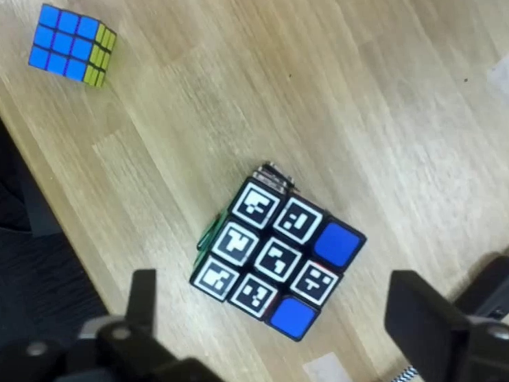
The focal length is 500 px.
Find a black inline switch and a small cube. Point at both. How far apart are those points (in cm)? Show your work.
Black inline switch: pixel (501, 287), depth ≈ 23.4 cm
Small cube: pixel (74, 40), depth ≈ 23.0 cm
Difference across the image ≈ 22.8 cm
Depth difference = 23.4 − 23.0 = 0.4 cm
Distance = √(difference across the image² + depth difference²) = √(22.8² + 0.4²) = 22.8 cm
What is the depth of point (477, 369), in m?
0.098
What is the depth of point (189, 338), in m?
0.282
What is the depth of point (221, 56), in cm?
24.7
